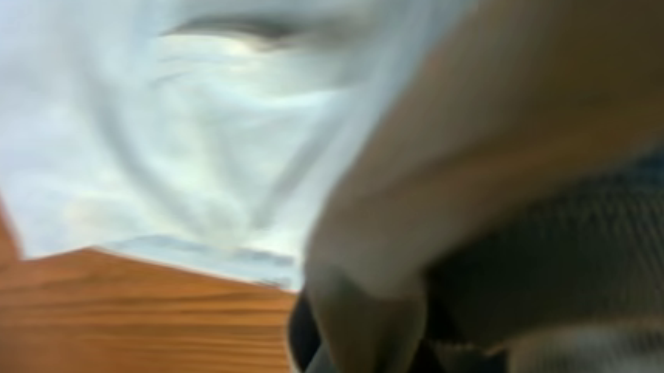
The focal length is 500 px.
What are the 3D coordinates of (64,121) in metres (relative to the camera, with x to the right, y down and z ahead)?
(-0.139, -0.034, 0.273)

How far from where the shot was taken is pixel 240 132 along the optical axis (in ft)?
0.776

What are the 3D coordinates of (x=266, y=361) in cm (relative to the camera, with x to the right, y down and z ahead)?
(-3.9, 10.7, 31.6)

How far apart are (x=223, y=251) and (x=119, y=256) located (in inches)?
3.05

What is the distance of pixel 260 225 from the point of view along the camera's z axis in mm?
259

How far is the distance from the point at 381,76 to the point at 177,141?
11.6cm

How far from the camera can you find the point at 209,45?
220mm

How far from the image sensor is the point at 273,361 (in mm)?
314

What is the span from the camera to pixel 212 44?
0.219 m

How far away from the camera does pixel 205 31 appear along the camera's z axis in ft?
0.714

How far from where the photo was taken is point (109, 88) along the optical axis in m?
0.252

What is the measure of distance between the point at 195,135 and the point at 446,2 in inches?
5.40

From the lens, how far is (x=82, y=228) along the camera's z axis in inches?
12.20

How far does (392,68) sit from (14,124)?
0.720 feet

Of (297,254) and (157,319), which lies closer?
(297,254)

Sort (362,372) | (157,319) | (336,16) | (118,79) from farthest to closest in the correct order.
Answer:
(157,319), (118,79), (336,16), (362,372)

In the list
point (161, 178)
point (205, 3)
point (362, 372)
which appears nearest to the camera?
point (362, 372)

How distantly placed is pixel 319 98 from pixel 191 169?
87 mm

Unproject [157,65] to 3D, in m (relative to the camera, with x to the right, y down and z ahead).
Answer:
(-0.079, -0.055, 0.235)

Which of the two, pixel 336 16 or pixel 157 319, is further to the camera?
pixel 157 319

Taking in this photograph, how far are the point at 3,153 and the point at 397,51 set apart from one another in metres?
0.244

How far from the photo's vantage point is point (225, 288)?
29.7cm
